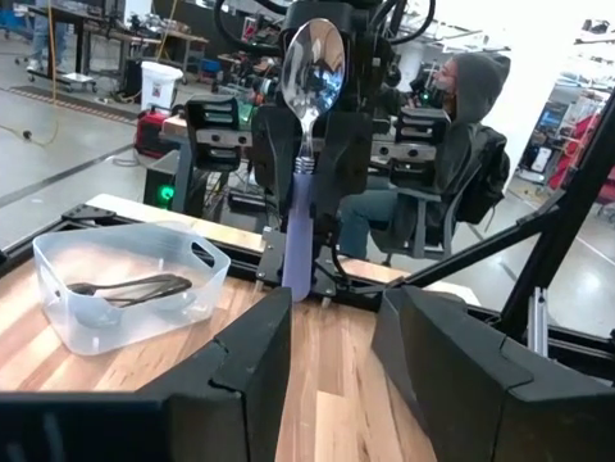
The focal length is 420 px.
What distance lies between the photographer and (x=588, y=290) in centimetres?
323.2

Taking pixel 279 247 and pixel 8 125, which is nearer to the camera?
pixel 279 247

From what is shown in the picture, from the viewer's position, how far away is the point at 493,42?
448.0 centimetres

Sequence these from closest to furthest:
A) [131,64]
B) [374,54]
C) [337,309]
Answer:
[374,54]
[337,309]
[131,64]

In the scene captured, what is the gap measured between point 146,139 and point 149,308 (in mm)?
3370

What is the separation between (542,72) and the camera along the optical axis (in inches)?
174.74

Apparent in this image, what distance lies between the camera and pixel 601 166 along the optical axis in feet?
1.84

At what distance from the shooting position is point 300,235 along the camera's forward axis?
9.99 inches

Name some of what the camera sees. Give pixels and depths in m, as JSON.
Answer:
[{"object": "shiny silver spoon", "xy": [311, 77], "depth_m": 0.234}]

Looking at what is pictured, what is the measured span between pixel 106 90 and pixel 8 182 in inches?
113.55

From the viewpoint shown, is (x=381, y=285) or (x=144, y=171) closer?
(x=381, y=285)

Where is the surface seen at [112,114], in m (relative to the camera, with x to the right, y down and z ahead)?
(-2.239, -1.329, 4.763)

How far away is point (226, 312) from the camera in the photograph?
56.9 centimetres

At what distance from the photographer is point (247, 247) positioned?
2.466 ft

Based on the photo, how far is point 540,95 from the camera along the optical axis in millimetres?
4505

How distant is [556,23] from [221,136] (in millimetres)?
5220

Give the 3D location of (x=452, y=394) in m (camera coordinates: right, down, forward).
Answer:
(0.027, 0.030, 0.075)

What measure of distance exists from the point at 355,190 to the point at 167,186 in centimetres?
195.3
